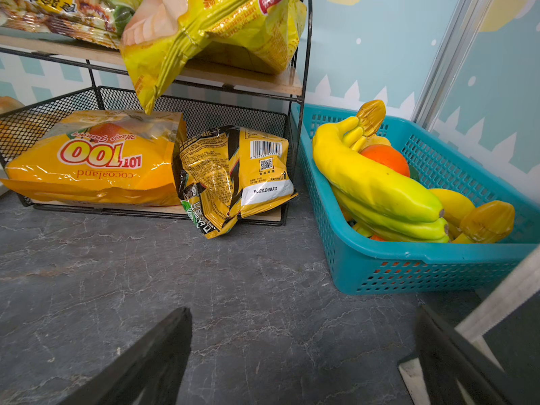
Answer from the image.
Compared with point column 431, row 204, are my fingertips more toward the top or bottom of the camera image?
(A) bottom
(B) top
A
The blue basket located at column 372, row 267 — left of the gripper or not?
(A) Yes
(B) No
B
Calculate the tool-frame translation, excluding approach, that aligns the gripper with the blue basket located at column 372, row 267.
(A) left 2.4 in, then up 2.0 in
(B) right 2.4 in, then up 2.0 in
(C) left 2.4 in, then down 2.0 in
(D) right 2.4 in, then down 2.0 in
D
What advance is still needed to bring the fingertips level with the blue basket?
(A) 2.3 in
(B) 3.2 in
B
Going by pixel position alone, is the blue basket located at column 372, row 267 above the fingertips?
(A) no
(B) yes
B
